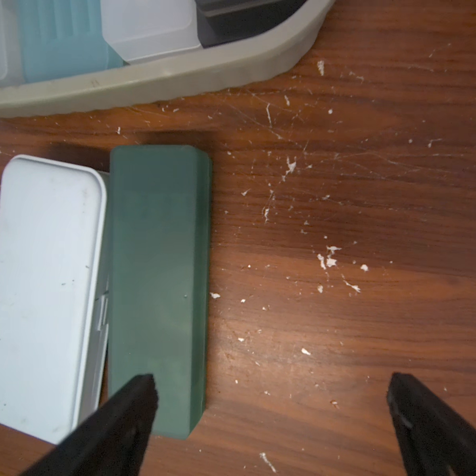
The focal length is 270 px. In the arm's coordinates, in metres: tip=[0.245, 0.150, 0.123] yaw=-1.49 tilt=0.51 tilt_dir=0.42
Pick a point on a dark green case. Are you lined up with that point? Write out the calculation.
Dark green case: at (156, 267)
Going straight down, the gripper lands at: (285, 313)
Error right in the picture ≈ -0.091 m
Error up in the picture ≈ 0.032 m
Picture right, in the arm's axes = (cos(yaw), sin(yaw)) = (cos(-1.49), sin(-1.49)) = (0.081, -0.997)
Picture up, in the arm's axes = (-sin(yaw), cos(yaw)) = (0.997, 0.081)
Move = error right × picture right + error up × picture up = -0.091 × (0.081, -0.997) + 0.032 × (0.997, 0.081) = (0.025, 0.093) m
Goal = tip + move = (0.245, 0.150) + (0.025, 0.093) = (0.270, 0.243) m
Distance to move = √(0.025² + 0.093²) = 0.096 m
Lined up (within 0.02 m)? 0.096 ≥ 0.02, so no
